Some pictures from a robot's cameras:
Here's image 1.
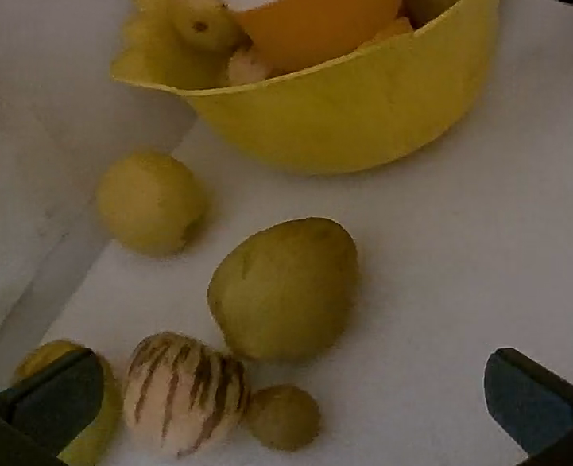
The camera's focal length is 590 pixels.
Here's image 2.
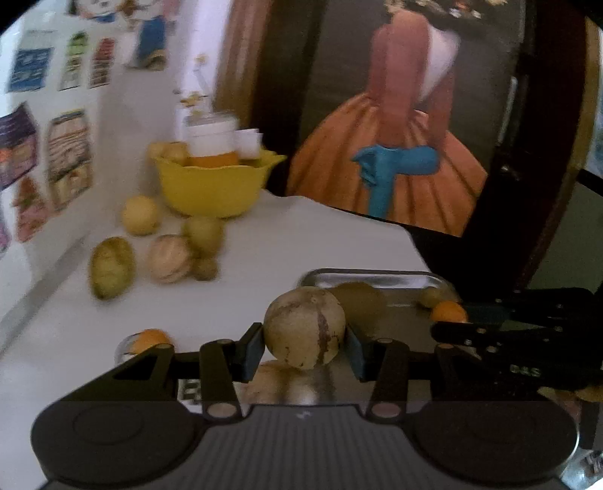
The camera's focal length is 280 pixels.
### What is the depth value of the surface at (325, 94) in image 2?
624 mm.

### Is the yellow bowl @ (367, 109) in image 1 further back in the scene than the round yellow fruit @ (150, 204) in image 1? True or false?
False.

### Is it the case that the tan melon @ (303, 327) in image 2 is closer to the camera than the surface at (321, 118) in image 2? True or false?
True.

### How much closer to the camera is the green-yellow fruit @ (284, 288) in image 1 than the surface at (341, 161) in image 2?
503 mm.

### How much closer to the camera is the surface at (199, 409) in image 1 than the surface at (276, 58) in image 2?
361 mm.

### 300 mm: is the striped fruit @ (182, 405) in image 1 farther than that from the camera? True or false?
False.

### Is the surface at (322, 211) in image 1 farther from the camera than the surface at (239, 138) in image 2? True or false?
False.

